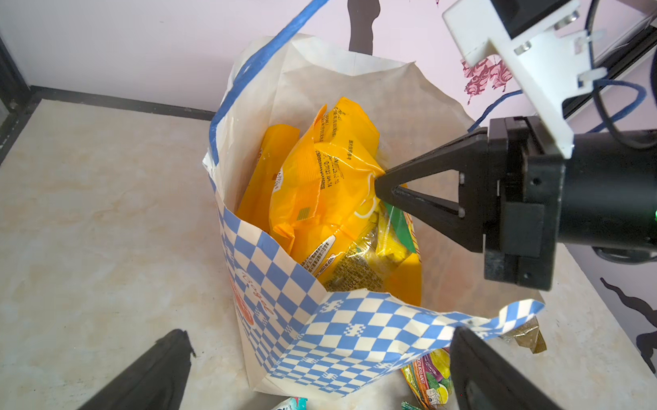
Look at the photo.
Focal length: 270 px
Prompt: how far is the surface at (127, 323) from the yellow-orange packet at (324, 164) in real life
Response: about 30.5 centimeters

Prompt: Which of these two is further from the camera: the yellow-orange packet at (324, 164), the surface at (127, 323)?
Response: the surface at (127, 323)

Prompt: The surface at (538, 221) or the surface at (394, 23), farther from camera?
Response: the surface at (394, 23)

